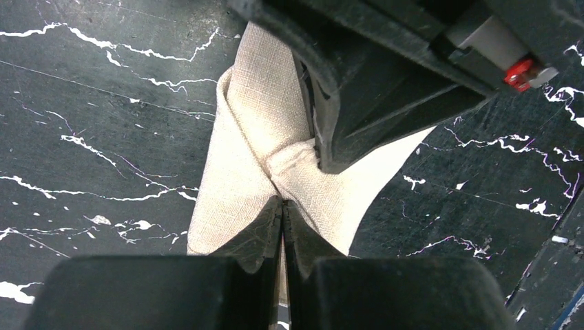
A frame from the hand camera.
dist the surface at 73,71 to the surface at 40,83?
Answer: 1.6 centimetres
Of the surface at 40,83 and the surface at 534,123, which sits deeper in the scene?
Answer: The surface at 534,123
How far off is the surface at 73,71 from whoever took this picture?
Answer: 13.6 centimetres
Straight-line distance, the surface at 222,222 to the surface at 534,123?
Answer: 20.2 centimetres
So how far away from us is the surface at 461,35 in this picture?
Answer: 6.7 centimetres
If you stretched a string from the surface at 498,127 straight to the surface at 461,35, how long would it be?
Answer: 15.0 centimetres
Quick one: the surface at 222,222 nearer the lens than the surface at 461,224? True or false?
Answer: True
